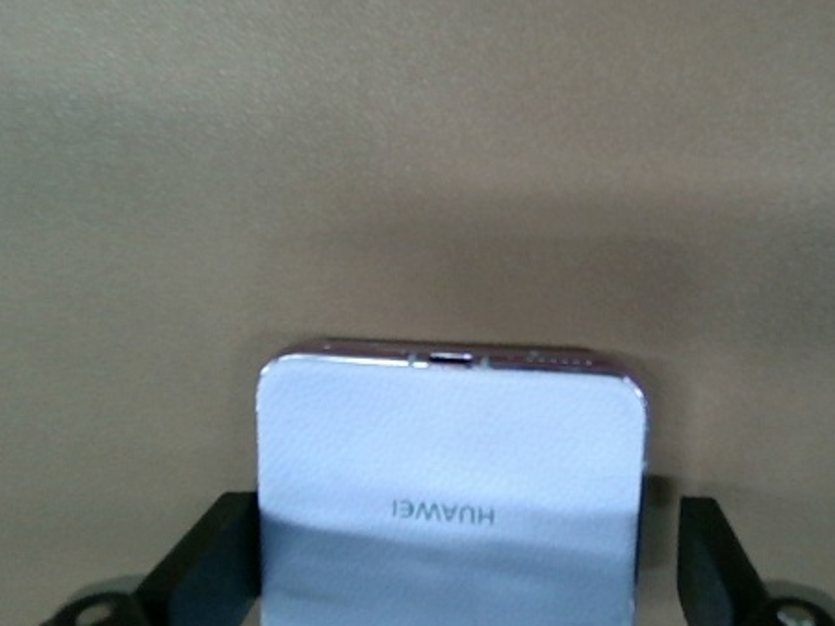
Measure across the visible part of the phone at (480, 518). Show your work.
Actual span ≈ 7.3 cm
Endpoints: (262, 518), (637, 518)
Span in the image = 637 − 262 = 375 px
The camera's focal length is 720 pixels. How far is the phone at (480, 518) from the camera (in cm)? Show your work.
Distance from the camera = focal length × actual span ÷ span in the image = 720 × 7.3 ÷ 375 = 14.0 cm
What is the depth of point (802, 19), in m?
0.136
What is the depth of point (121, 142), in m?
0.142
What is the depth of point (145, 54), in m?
0.139
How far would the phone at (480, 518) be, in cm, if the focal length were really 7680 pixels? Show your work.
Distance from the camera = focal length × actual span ÷ span in the image = 7680 × 7.3 ÷ 375 = 149.5 cm
